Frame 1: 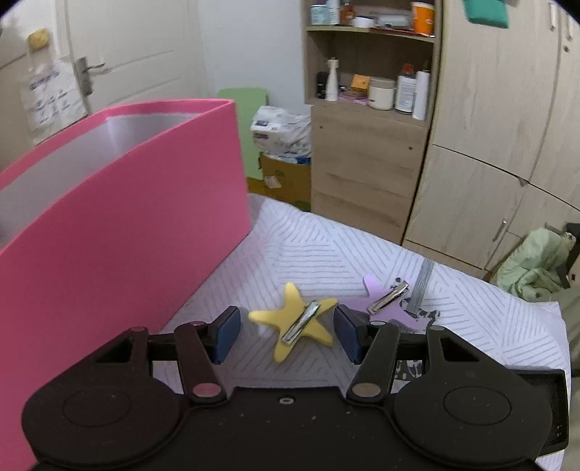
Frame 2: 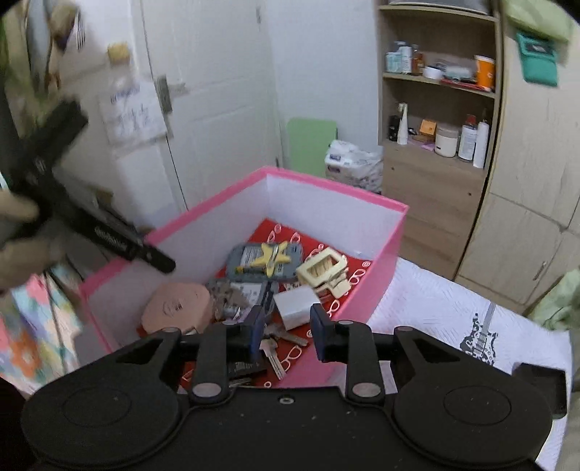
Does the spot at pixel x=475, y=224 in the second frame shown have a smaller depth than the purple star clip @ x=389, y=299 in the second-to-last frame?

no

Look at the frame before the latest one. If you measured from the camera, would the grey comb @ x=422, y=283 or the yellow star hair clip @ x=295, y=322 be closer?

the yellow star hair clip

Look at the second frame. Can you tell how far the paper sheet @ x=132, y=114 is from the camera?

97.1 cm

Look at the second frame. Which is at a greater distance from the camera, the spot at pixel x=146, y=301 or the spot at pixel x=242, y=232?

the spot at pixel x=242, y=232

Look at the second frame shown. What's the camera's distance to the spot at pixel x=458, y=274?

106.9 cm

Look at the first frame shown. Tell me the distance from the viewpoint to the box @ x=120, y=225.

11.3 cm

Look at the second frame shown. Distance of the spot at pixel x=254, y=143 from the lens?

161.9 cm

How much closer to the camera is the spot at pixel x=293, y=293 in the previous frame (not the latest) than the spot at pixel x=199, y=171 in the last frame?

122.0 cm

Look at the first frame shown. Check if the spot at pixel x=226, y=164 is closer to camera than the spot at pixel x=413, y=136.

yes

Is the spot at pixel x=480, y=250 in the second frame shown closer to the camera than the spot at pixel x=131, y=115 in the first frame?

no

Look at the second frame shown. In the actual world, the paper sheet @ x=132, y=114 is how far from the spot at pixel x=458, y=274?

166.2 cm

